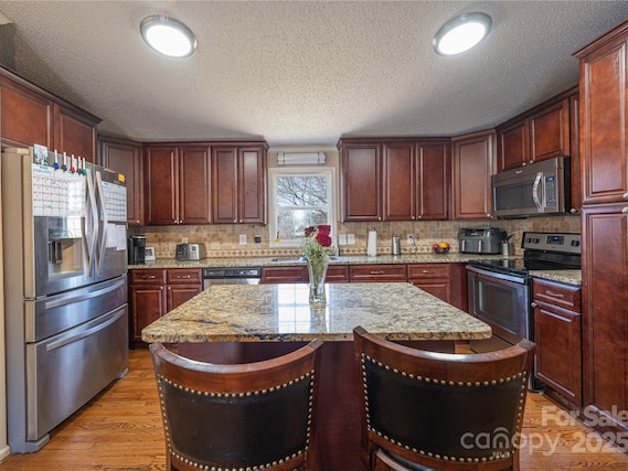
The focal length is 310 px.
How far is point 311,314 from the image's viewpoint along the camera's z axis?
133cm

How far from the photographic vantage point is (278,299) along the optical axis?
1622 mm

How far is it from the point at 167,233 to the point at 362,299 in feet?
10.1

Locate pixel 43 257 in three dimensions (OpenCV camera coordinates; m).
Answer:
(-1.56, 0.13, 1.72)

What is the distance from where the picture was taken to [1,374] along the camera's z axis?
1.63 m

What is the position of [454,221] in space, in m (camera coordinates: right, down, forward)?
(1.74, -0.18, 3.92)

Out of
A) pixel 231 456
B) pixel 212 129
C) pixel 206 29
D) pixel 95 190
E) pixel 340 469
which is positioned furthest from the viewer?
pixel 212 129

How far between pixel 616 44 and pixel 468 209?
1.98 meters

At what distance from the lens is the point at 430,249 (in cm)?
396

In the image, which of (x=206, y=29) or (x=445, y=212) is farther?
(x=445, y=212)

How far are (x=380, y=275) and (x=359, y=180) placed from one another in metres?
1.13

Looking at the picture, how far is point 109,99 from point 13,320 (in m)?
1.76

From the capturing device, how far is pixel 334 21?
1.65 metres

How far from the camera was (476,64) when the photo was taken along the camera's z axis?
82.8 inches

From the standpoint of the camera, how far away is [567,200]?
8.34 ft

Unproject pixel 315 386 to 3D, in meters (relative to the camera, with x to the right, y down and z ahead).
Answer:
(0.00, 0.42, 0.86)

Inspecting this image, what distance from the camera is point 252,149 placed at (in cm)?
360

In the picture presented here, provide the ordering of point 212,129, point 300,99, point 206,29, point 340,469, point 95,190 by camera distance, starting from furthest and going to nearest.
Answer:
1. point 212,129
2. point 300,99
3. point 95,190
4. point 206,29
5. point 340,469

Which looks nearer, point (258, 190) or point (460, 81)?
point (460, 81)

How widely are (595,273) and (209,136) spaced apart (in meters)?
3.49

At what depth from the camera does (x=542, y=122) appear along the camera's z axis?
273 centimetres

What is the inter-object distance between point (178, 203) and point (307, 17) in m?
2.61

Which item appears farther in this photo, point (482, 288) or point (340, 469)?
point (482, 288)
